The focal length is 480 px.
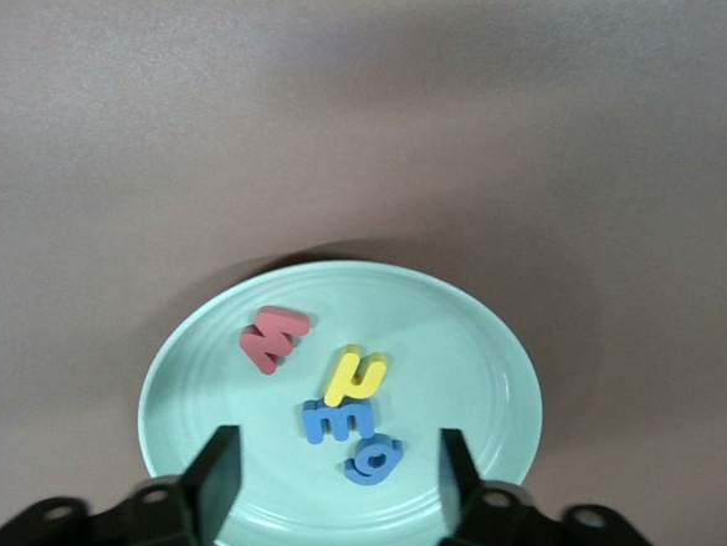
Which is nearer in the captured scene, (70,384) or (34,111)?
(34,111)

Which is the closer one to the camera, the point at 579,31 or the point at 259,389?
the point at 579,31

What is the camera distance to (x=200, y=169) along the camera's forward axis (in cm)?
21.0

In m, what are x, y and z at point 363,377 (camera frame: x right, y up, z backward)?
(0.000, -0.053, -0.244)

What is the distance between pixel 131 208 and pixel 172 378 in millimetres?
83

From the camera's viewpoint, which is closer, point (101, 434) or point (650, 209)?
point (650, 209)

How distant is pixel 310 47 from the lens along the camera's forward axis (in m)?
0.193

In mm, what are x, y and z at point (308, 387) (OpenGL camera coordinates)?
(-29, -60, -253)

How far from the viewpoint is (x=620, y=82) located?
8.00 inches

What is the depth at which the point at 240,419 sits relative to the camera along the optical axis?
25.9 cm

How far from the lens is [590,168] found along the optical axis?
21.7 cm

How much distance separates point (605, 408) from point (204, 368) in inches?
8.84

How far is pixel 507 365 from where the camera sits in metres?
0.235

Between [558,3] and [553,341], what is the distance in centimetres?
15.9

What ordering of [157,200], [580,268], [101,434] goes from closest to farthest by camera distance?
[157,200] < [580,268] < [101,434]

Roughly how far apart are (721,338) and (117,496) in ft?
1.173

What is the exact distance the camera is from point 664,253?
0.775ft

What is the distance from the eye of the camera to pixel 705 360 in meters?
0.264

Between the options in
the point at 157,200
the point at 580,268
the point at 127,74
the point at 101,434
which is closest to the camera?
the point at 127,74

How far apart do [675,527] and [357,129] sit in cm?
33.8

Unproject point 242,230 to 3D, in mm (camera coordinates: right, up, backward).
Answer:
(-55, 19, -222)

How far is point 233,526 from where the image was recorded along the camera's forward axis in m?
0.273

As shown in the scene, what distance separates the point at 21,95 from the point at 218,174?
81 mm
